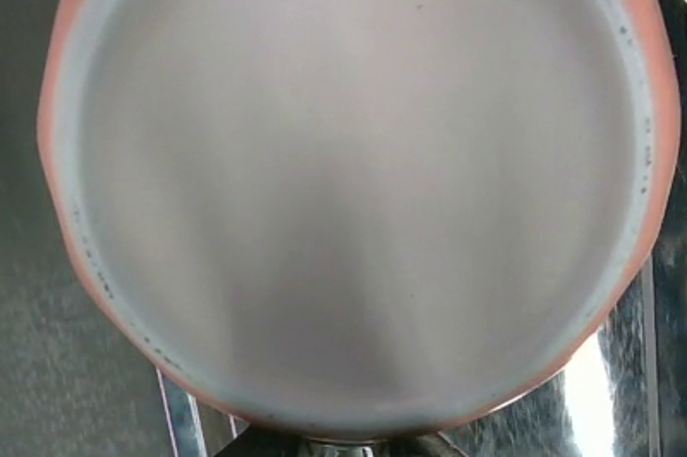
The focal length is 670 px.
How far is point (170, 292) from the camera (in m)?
0.09
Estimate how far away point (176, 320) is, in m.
0.09
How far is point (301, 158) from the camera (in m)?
0.08
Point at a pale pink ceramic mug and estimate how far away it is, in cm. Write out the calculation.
Location: (359, 134)
Endpoints: (45, 166), (674, 166)
Apparent size = 674 − 45 = 629 px
Actual size ≈ 7.7 cm
Distance = focal length × actual size ÷ apparent size = 670 × 7.7 ÷ 629 = 8.2 cm
